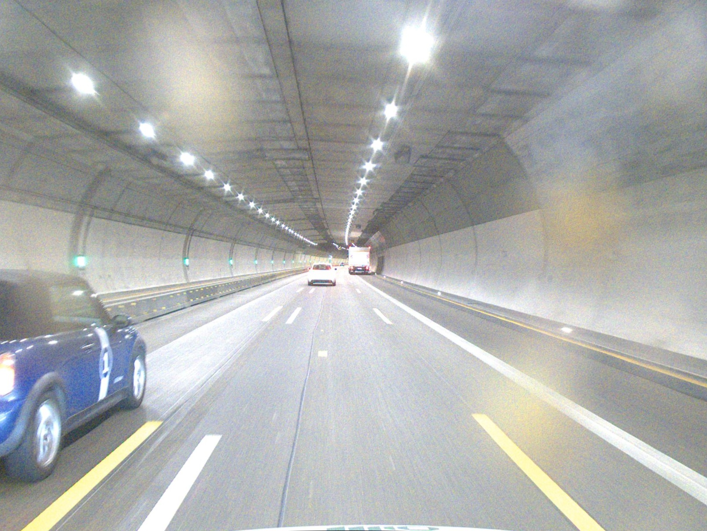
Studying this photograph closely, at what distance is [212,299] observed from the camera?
2766cm

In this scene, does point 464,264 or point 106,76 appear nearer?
point 106,76

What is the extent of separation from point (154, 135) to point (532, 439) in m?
16.1

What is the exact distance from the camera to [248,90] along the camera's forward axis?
16.4m

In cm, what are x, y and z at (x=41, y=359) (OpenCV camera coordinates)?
(-214, 61, 488)

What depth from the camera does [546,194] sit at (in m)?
19.9

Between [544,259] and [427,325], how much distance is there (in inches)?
201

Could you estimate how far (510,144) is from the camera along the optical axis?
801 inches

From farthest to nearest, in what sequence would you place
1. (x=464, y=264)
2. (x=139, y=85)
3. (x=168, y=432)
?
(x=464, y=264) > (x=139, y=85) > (x=168, y=432)

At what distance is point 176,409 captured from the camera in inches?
291

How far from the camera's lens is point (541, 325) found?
56.9 ft

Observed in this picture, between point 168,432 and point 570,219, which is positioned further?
point 570,219

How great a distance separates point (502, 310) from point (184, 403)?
53.0 feet

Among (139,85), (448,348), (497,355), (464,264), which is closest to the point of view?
(497,355)

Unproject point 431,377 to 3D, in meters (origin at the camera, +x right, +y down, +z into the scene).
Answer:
(1.06, 1.45, 9.71)

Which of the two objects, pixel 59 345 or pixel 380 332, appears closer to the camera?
pixel 59 345

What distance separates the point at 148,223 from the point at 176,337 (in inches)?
907

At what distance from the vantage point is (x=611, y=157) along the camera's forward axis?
14932mm

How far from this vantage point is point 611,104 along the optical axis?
13.7 m

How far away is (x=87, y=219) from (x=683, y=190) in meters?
21.8

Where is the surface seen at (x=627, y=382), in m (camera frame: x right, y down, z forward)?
(3.60, 1.47, 9.44)

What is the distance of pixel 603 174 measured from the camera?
1562cm

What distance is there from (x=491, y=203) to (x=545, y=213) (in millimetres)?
5762
